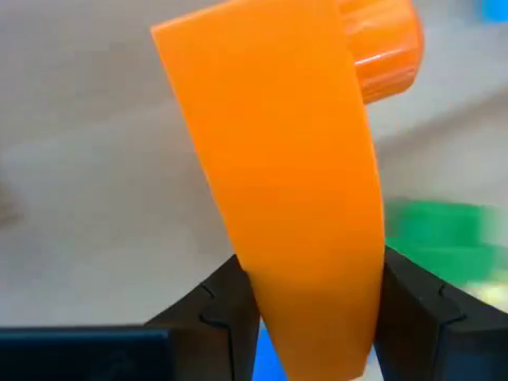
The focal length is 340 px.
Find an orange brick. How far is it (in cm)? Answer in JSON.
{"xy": [289, 159], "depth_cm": 7.1}
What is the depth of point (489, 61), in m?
0.183
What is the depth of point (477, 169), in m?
0.198
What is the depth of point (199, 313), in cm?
6.2
